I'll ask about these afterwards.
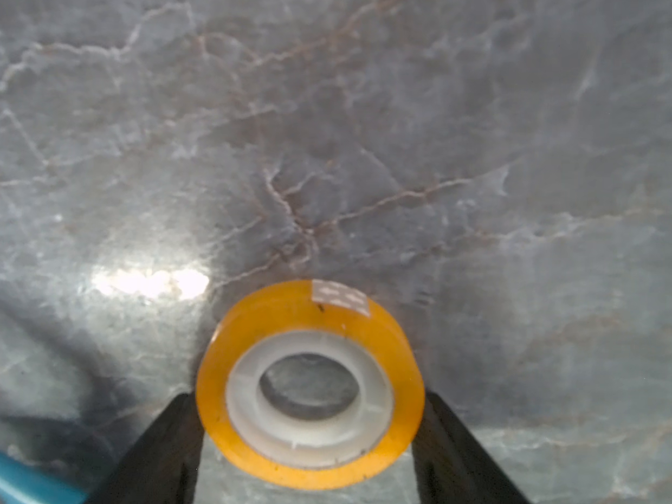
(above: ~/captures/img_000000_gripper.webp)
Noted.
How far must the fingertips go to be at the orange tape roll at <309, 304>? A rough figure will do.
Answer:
35 mm
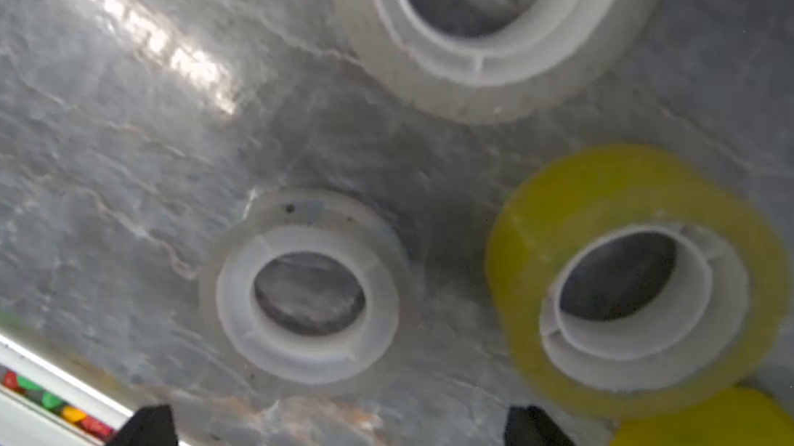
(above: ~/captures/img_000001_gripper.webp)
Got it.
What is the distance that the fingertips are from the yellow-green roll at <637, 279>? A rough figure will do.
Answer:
72 mm
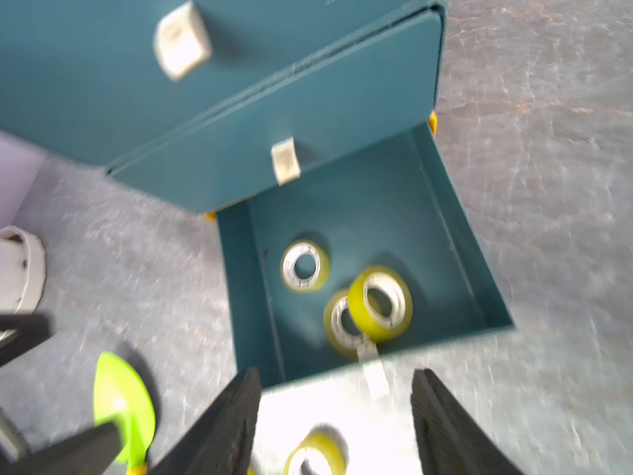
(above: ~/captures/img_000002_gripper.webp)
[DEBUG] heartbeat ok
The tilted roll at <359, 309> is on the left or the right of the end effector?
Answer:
Right
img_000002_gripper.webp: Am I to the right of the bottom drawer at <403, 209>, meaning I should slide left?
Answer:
No
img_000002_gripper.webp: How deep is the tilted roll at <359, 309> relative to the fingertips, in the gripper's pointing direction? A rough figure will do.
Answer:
96 mm
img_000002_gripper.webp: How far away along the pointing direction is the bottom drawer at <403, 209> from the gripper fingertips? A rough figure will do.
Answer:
166 mm
